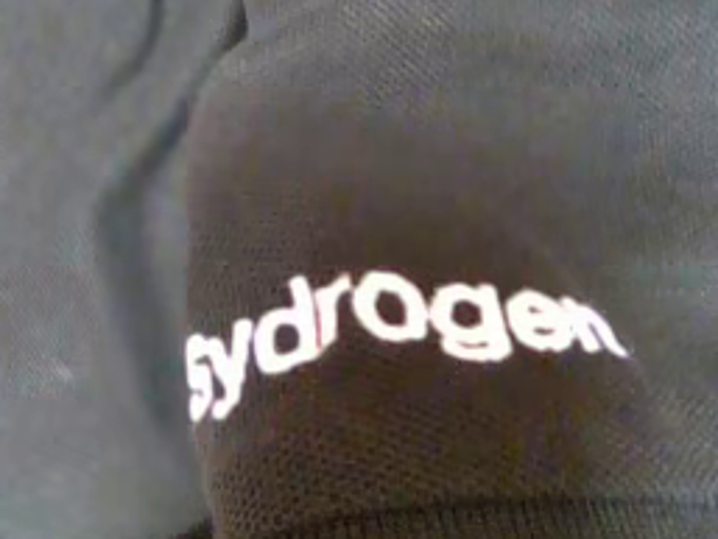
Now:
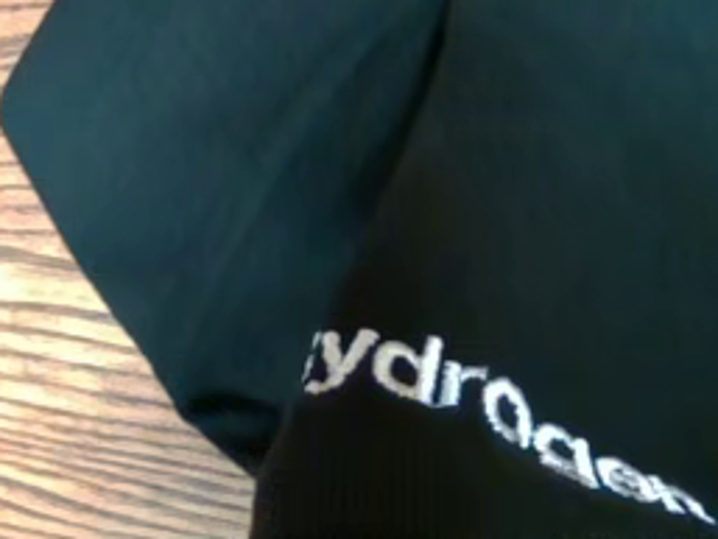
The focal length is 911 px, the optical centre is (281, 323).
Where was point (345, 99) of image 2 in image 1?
[15, 217]
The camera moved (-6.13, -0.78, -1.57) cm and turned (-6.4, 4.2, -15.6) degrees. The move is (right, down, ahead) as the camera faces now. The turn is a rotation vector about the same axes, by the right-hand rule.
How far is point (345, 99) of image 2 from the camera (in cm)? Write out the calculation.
Same point in image 1: (15, 217)
Lens distortion: small
With the camera's turn undone = (15, 217) rotated by (6.4, -4.2, 15.6) degrees = (-11, 29)
Parallax in x = -11 - 345 = -356 px
Pixels from centre = -11 - 281 = -292 px
Depth = (focal length · move right - pixels from centre · move ahead) / parallax = (911 · (-6.13) - (-292) · (-1.57)) / (-356) = (-5584.43 - 458.44) / (-356) = -6042.87 / (-356) = 17.0 cm
